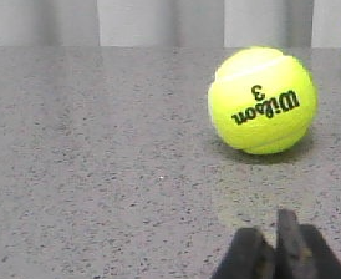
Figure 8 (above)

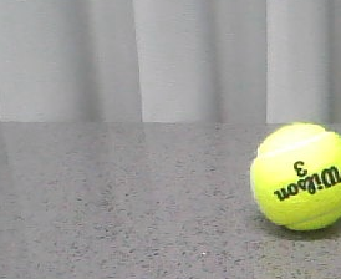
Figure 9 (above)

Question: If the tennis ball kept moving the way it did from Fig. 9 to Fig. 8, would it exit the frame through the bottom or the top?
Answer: the top

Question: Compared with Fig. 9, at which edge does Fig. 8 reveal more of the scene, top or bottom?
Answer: bottom

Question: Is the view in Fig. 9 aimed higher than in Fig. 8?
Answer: yes

